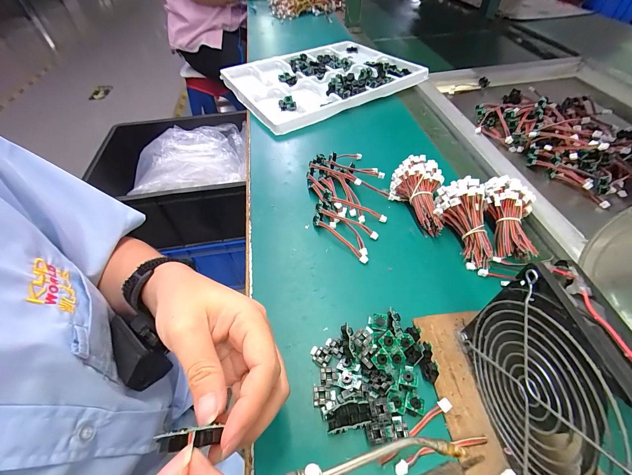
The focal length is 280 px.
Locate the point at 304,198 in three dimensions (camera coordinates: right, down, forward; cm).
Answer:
(-1.6, -5.3, 39.2)

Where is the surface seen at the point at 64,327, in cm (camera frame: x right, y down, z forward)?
(-16.7, 5.9, 18.9)

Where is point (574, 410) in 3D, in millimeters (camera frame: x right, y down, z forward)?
(139, 93, 153)

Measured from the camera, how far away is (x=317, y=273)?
31.7 centimetres

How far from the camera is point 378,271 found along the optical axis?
0.317 m

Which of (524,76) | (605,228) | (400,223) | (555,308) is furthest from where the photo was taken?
(524,76)

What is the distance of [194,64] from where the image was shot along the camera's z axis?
1.261 metres

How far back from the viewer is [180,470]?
0.116 m

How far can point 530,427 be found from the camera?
0.596 ft

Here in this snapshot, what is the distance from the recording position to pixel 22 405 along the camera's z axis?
16.5 centimetres

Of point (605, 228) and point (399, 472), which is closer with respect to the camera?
point (399, 472)

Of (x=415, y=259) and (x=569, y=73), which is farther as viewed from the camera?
(x=569, y=73)

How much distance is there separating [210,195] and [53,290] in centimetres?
60.1

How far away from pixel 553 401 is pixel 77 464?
29.3cm

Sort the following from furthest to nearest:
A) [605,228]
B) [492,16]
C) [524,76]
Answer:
[492,16], [524,76], [605,228]

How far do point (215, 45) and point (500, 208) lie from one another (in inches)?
49.81

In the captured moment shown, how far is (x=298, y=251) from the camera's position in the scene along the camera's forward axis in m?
0.335

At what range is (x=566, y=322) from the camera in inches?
6.10

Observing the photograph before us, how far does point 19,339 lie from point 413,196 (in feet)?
1.217

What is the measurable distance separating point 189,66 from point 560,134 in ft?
4.715

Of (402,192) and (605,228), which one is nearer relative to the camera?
(605,228)

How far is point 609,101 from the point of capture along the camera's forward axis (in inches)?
24.42

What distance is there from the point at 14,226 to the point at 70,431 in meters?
0.138
